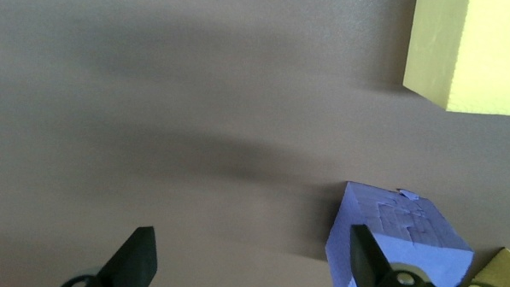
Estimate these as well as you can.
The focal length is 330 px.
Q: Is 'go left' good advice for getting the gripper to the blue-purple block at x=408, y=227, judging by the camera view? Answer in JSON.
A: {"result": "no"}
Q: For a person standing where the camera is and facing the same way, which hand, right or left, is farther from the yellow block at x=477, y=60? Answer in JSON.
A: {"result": "left"}
